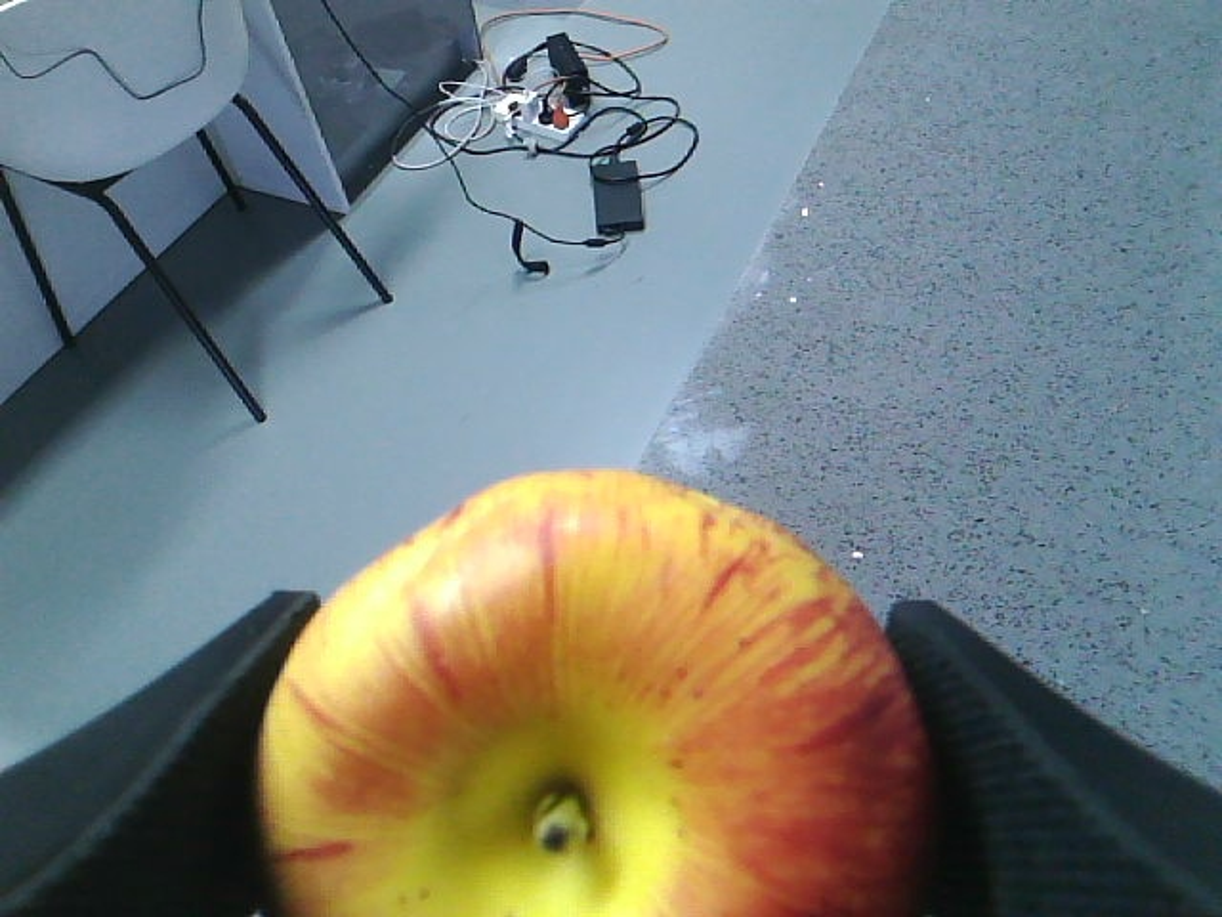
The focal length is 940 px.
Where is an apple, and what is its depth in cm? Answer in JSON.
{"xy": [600, 698], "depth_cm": 9.0}
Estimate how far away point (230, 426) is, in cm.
173.1
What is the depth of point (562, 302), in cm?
184.7
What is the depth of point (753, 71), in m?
2.27
